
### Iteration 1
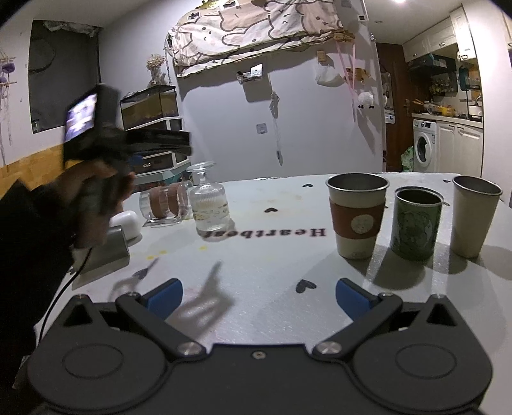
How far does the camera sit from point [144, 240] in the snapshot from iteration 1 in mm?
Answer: 454
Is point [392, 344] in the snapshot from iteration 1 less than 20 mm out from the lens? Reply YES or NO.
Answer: NO

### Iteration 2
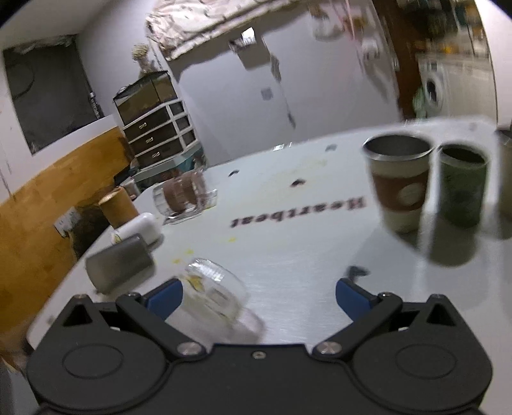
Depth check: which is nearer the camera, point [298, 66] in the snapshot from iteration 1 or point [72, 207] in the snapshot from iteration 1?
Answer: point [72, 207] in the snapshot from iteration 1
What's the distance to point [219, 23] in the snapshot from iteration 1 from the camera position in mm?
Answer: 985
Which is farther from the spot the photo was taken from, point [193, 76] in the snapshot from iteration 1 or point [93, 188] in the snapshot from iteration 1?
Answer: point [193, 76] in the snapshot from iteration 1
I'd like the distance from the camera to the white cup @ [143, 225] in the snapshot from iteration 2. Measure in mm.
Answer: 421
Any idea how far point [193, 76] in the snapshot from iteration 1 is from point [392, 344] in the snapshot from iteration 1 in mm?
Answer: 1498
